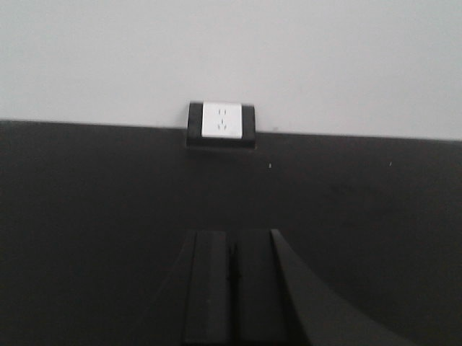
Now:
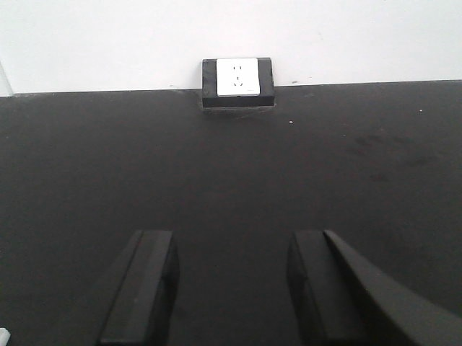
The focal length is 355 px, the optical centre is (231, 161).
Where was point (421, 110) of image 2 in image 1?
[391, 164]
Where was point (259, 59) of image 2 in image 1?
[243, 106]
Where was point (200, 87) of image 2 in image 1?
[185, 127]
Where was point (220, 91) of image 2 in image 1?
[204, 132]
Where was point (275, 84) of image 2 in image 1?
[257, 129]
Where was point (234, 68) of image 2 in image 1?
[219, 112]
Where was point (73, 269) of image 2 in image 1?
[41, 298]
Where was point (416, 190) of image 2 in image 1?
[383, 239]
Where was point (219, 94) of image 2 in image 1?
[203, 134]
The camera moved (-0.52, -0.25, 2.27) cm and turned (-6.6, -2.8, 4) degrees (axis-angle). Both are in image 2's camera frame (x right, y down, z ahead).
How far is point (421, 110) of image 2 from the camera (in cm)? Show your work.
Match in image 1: (391, 164)
Lens distortion: small
Corrected for the turn = (391, 164) rotated by (6.6, 2.8, -4) degrees = (412, 110)
Parallax in x = 412 − 421 = -9 px, too small to triangulate
Estimated depth ≈ 70.3 cm
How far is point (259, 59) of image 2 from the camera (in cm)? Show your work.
Match in image 1: (243, 106)
Lens distortion: small
Corrected for the turn = (243, 106) rotated by (6.6, 2.8, -4) degrees = (256, 62)
Parallax in x = 256 − 259 = -3 px, too small to triangulate
Estimated depth ≈ 74.4 cm
